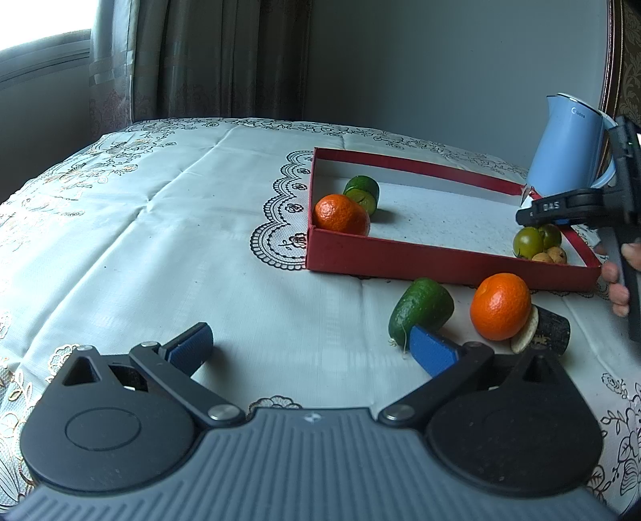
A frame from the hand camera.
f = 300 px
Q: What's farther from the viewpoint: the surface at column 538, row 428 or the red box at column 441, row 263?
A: The red box at column 441, row 263
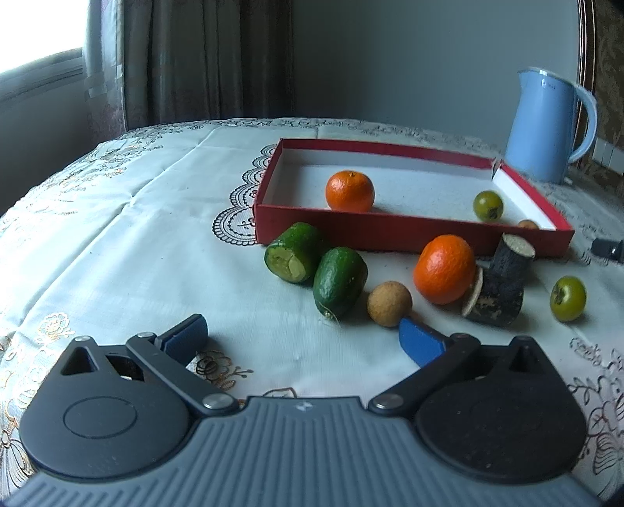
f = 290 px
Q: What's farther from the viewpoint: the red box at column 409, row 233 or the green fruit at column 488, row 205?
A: The green fruit
